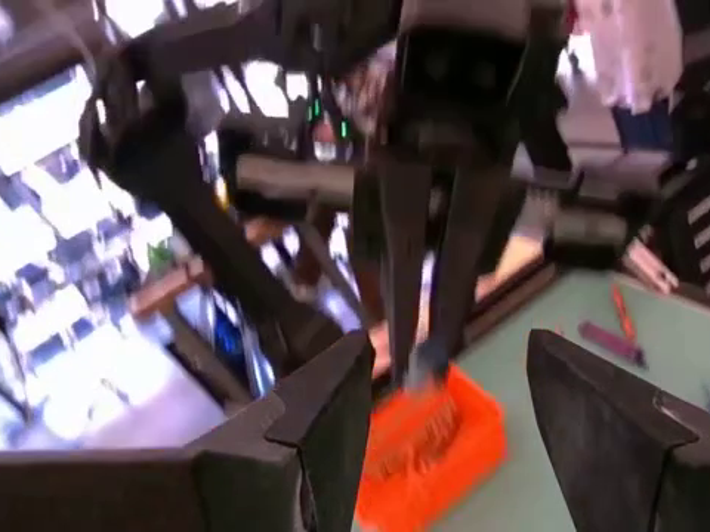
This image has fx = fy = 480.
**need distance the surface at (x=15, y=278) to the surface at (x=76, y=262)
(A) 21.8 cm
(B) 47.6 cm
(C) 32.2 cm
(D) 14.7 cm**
(C)

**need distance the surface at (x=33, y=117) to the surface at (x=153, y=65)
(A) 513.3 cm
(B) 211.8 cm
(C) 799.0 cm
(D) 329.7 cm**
(D)

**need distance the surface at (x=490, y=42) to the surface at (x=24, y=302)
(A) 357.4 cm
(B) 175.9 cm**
(A)

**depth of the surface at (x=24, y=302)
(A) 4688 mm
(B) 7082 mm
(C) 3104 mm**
(C)

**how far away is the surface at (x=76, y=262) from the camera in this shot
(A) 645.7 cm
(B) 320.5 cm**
(B)

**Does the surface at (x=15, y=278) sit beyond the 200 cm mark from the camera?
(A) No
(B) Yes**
(B)

